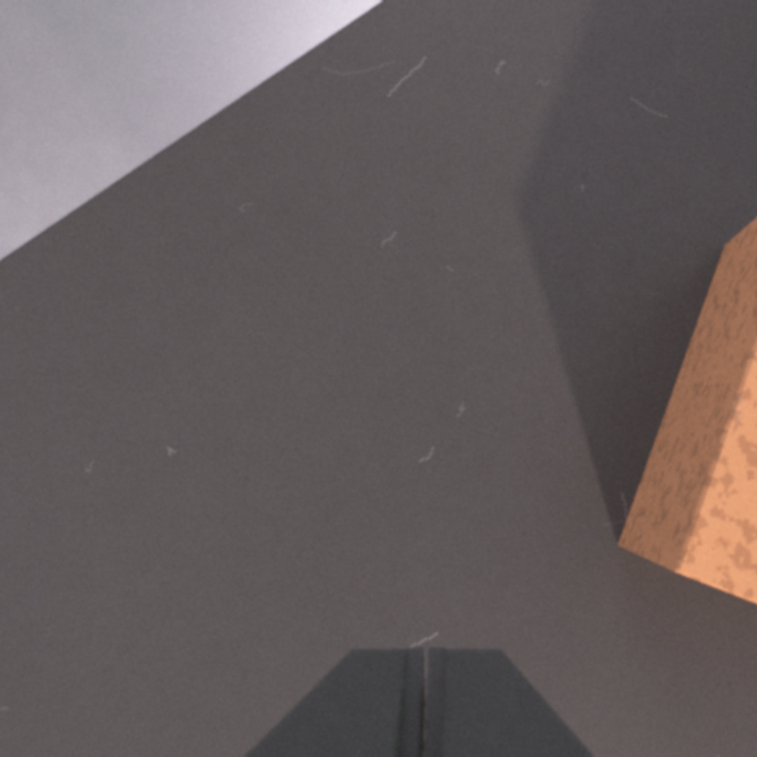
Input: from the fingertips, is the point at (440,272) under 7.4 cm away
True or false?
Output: False.
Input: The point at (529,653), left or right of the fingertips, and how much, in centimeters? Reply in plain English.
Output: Lining my fingers up with the point at (529,653) takes a sideways move of 2.8 cm right.
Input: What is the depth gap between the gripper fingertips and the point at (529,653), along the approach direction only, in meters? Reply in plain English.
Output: Along where the gripper points, the separation between its tips and the point at (529,653) is 0.118 m.
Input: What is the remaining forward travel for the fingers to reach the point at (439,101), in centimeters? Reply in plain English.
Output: Only counting the approach direction, the point at (439,101) is forward of the fingertip plane by 21.6 cm.
